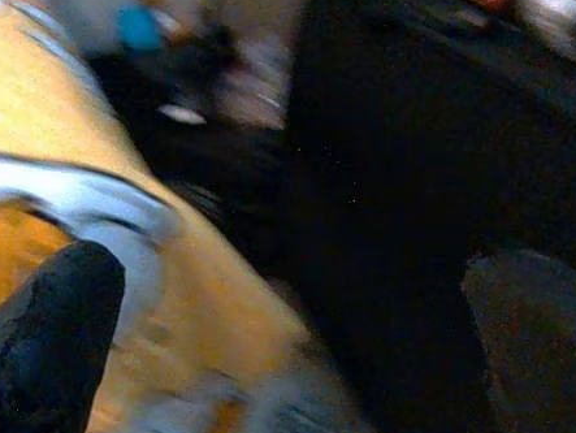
Tell me if the spot at pixel x=81, y=143 is beyond 60 cm from the camera. (yes/no) no
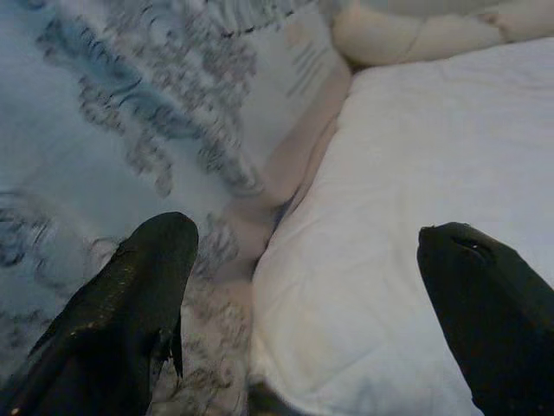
Tell me if the spot at pixel x=443, y=191 is beyond 20 cm from the camera. (yes/no) yes
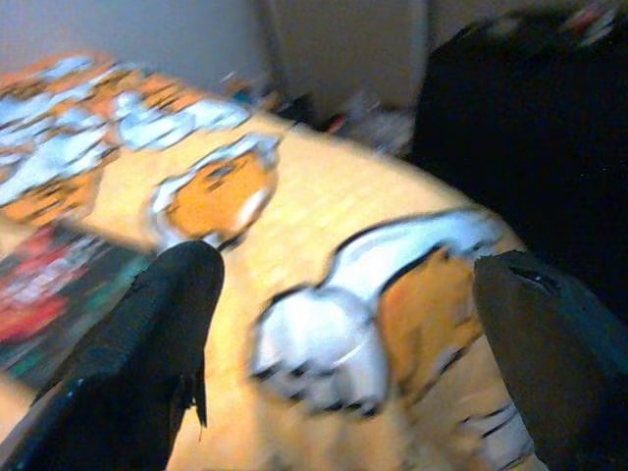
Tell me if the spot at pixel x=436, y=347 is beyond 40 cm from the camera. (yes/no) no
